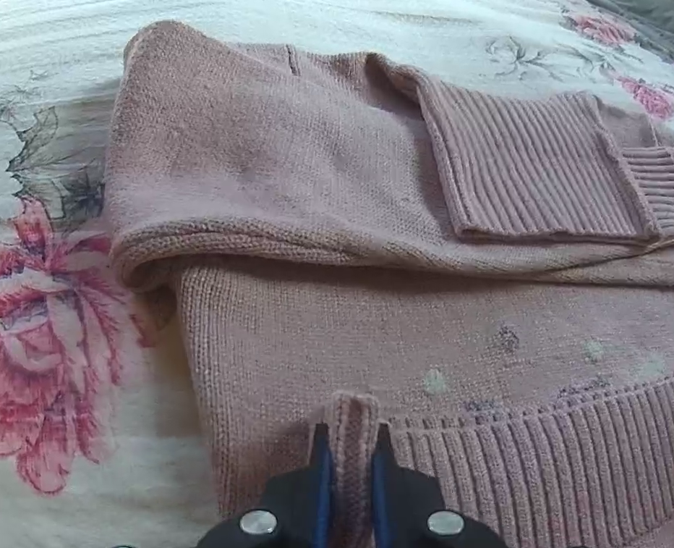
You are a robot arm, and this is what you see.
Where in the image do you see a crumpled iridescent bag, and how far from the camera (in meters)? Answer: Not in view.
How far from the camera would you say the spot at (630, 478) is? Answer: 0.160 m.
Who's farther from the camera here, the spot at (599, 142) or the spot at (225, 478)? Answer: The spot at (599, 142).
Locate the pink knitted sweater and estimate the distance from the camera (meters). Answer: (348, 203), 0.205 m
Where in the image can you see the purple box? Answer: No purple box in view.
